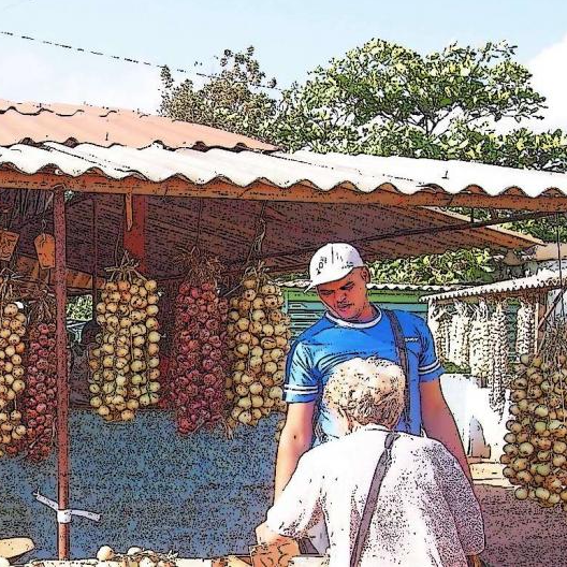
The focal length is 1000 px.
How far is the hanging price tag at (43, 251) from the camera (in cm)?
532.4
